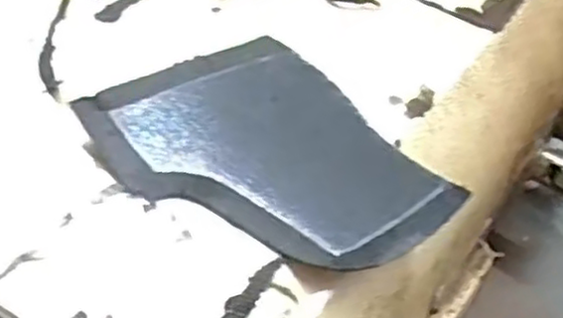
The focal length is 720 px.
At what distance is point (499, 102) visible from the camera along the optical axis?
1.031ft

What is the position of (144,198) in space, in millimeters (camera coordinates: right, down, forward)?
(-46, 13, 244)

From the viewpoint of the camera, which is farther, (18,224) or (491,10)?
(491,10)

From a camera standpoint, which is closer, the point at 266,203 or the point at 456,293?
the point at 266,203

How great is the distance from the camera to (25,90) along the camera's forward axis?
0.28 meters

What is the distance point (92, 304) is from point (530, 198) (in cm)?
29.3

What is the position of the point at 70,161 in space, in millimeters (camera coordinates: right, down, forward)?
(-74, 1, 254)

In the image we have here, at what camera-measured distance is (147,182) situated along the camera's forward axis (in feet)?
0.81

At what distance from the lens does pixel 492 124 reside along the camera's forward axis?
0.31m

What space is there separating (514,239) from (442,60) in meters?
0.16

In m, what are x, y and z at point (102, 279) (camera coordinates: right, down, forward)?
(-0.055, 0.037, 0.224)

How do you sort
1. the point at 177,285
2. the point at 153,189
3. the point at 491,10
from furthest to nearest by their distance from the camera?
the point at 491,10 → the point at 153,189 → the point at 177,285

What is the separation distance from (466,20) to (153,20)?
13.6 cm

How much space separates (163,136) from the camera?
25.6 centimetres

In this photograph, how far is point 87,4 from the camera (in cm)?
31.4

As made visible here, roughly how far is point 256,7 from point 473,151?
4.38 inches

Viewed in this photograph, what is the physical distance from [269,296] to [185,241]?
0.108 feet

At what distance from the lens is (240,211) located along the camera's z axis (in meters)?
0.24

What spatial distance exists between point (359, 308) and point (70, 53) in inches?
6.01

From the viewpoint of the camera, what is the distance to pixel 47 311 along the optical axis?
8.47 inches

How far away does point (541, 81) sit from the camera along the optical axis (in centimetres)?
34.3

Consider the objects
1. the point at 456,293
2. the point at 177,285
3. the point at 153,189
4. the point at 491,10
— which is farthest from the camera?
the point at 456,293

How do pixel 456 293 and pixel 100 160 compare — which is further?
pixel 456 293
